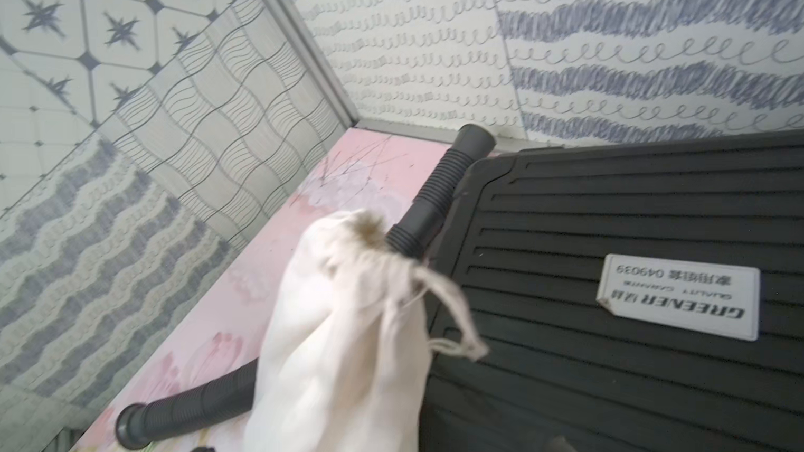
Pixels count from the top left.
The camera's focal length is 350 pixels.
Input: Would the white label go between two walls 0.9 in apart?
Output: Nope.
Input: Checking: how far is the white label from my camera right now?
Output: 7.6 in.
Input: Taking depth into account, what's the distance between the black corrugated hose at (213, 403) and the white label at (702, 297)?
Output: 17.1 in.
